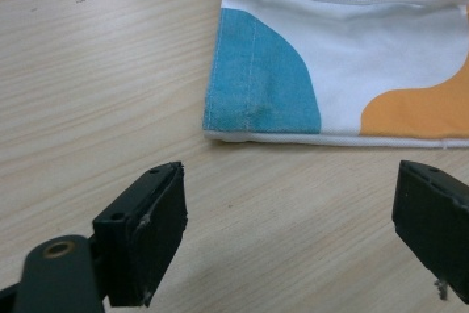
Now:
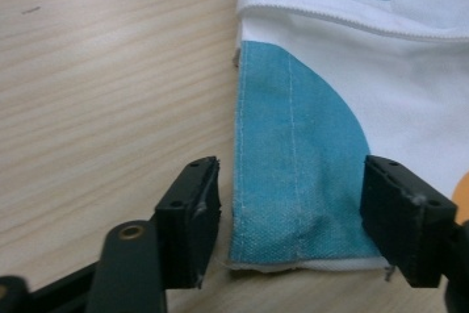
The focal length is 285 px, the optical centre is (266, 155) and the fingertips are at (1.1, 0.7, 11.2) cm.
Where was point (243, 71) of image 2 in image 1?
[220, 26]
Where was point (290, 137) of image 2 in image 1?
[249, 65]
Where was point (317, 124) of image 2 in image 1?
[271, 60]
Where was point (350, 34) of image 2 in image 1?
[304, 7]
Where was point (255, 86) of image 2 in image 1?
[228, 35]
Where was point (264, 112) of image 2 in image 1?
[233, 51]
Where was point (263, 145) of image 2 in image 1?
[229, 68]
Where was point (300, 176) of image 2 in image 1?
[252, 84]
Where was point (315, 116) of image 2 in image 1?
[271, 55]
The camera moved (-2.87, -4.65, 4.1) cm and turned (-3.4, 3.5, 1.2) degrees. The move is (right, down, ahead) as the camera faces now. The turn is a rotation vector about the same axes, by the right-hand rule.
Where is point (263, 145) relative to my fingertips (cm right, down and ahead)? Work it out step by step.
Same point in image 1: (229, 68)
Lens distortion: small
Without the rotation = (229, 68) rotated by (3.4, -3.5, -1.2) degrees = (208, 49)
Shift in y = 49 − 145 = -96 px
Pixels from centre = 49 − 155 = -106 px
Depth = (focal length × move down − pixels from centre × move ahead) / shift = (285 × (-4.65) − (-106) × 4.1) / (-96) = (-1325.25 − (-434.6)) / (-96) = -890.65 / (-96) = 9.3 cm
Right of the camera = (x − centre x) × depth / focal length = (263 − 266) × 9.3 / 285 = -0.1 cm
Down from the camera = (y − centre y) × depth / focal length = (145 − 155) × 9.3 / 285 = -0.3 cm
From the fingertips = (right, down, depth) − fingertips = (-0.1, -0.3, 9.3) − (1.1, 0.7, 11.2) = (-1.2, -1.0, -1.9) cm
Between the fingers? maybe
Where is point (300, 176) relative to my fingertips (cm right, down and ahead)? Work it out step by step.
Same point in image 1: (252, 84)
Lens distortion: small
Without the rotation = (252, 84) rotated by (3.4, -3.5, -1.2) degrees = (232, 66)
Shift in y = 66 − 176 = -110 px
Pixels from centre = 66 − 155 = -89 px
Depth = (focal length × move down − pixels from centre × move ahead) / shift = (285 × (-4.65) − (-89) × 4.1) / (-110) = (-1325.25 − (-364.9)) / (-110) = -960.35 / (-110) = 8.7 cm
Right of the camera = (x − centre x) × depth / focal length = (300 − 266) × 8.7 / 285 = 1.0 cm
Down from the camera = (y − centre y) × depth / focal length = (176 − 155) × 8.7 / 285 = 0.6 cm
From the fingertips = (right, down, depth) − fingertips = (1.0, 0.6, 8.7) − (1.1, 0.7, 11.2) = (-0.1, -0.1, -2.5) cm
Between the fingers? yes
